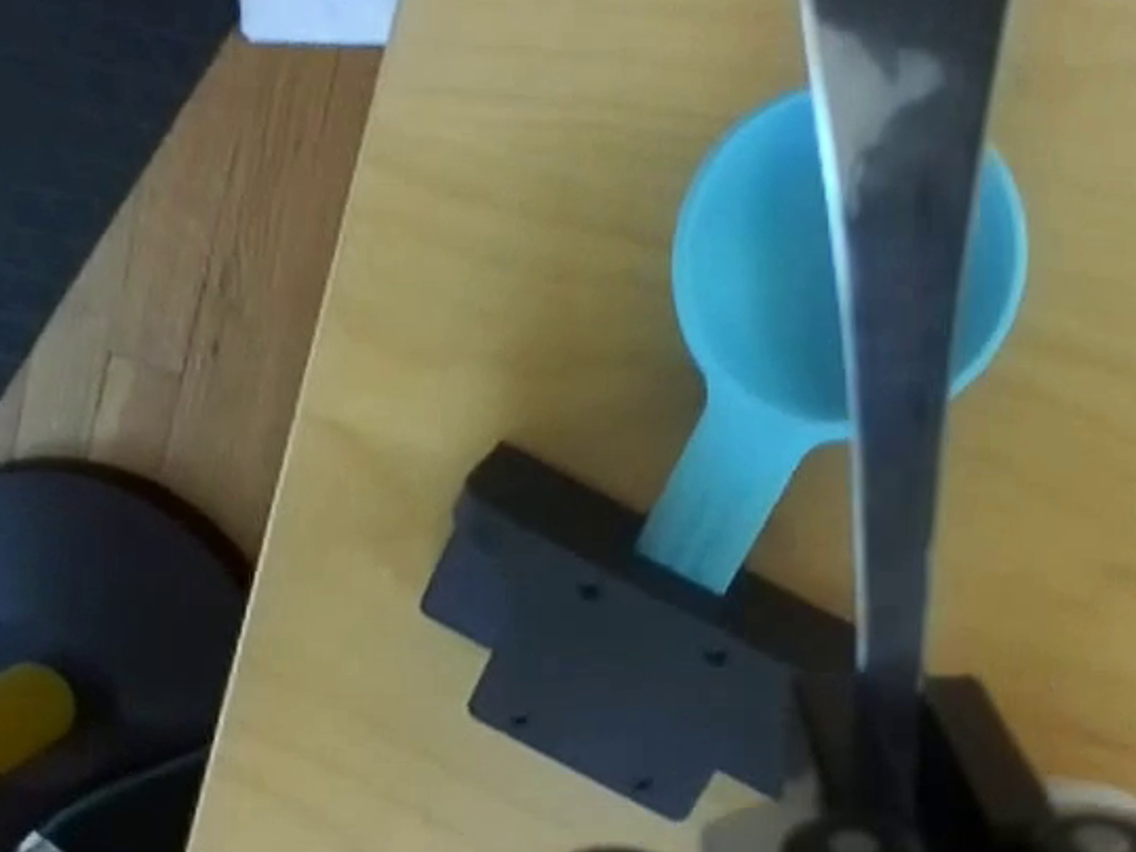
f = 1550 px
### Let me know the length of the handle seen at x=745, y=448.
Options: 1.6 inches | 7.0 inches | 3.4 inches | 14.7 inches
1.6 inches

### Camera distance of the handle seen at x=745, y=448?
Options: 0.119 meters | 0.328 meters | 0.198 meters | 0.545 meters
0.328 meters

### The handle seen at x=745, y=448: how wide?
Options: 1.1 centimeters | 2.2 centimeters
2.2 centimeters

